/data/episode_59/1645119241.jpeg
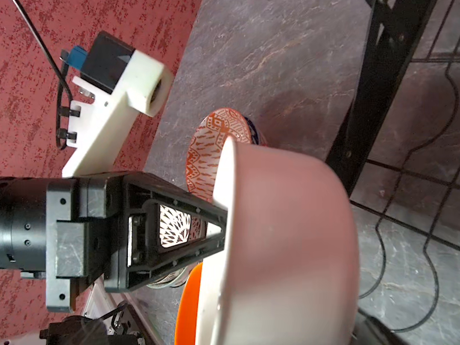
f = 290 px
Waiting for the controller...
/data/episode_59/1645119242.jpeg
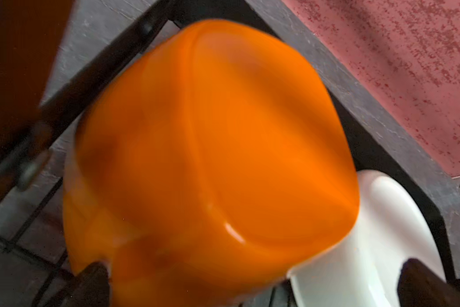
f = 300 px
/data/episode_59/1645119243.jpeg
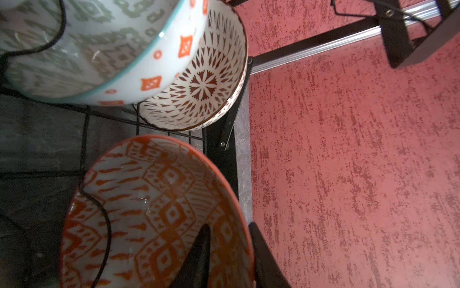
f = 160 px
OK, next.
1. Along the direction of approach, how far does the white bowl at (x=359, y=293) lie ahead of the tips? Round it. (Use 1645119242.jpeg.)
The gripper's remaining advance to be level with the white bowl at (x=359, y=293) is 3 cm.
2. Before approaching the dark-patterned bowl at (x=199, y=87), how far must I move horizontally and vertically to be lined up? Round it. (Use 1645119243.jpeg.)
The end effector points straight at the dark-patterned bowl at (x=199, y=87) after shifting 3 cm to the left and 6 cm up.
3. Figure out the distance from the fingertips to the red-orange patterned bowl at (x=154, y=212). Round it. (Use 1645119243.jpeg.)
The red-orange patterned bowl at (x=154, y=212) is located 7 cm from the end effector's fingertips.
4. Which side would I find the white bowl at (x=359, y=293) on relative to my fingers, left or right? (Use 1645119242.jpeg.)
To center on the white bowl at (x=359, y=293), the arm must translate right.
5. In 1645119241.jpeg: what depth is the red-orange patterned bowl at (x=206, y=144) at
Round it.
The red-orange patterned bowl at (x=206, y=144) is at a depth of 39 cm.
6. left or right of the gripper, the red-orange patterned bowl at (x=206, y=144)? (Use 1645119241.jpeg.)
Relative to my fingers, the red-orange patterned bowl at (x=206, y=144) is on my left.
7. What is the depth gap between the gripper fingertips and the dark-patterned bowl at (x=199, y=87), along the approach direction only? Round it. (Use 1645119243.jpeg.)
The forward offset of the dark-patterned bowl at (x=199, y=87) from the gripper's fingertips along the approach axis is 12 cm.
